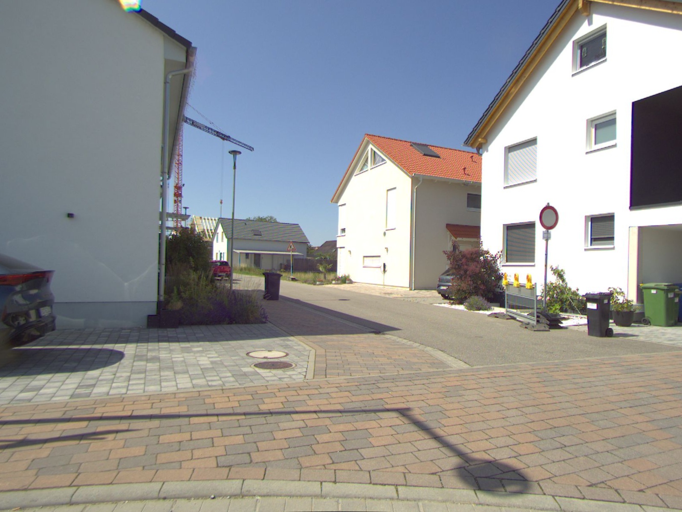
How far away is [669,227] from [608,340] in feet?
22.3

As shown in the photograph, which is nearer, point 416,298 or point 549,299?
point 549,299

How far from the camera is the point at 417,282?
72.8ft

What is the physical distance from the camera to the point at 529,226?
1495 cm

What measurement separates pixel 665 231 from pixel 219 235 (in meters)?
59.6

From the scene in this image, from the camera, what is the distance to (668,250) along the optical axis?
41.2 feet

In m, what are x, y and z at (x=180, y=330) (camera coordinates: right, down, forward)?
(-3.16, 1.41, 8.21)

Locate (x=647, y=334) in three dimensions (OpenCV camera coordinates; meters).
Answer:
(6.54, 1.60, 8.94)

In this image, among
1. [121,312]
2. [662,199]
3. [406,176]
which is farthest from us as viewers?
[406,176]

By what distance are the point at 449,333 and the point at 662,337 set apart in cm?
434

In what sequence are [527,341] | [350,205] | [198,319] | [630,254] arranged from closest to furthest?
[527,341] → [198,319] → [630,254] → [350,205]

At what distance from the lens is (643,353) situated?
6.85 metres

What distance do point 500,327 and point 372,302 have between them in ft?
19.1

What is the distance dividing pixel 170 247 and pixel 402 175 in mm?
12457

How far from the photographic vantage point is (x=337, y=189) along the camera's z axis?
3029cm

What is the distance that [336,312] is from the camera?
40.4 feet

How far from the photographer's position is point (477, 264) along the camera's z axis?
16.0m

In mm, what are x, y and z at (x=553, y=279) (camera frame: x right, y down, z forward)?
(6912, 740, 13670)

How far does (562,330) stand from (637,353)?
108 inches

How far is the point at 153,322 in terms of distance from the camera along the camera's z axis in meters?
8.77

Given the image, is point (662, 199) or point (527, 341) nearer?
point (527, 341)

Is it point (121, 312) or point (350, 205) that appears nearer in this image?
point (121, 312)

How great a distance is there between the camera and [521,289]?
1074 cm
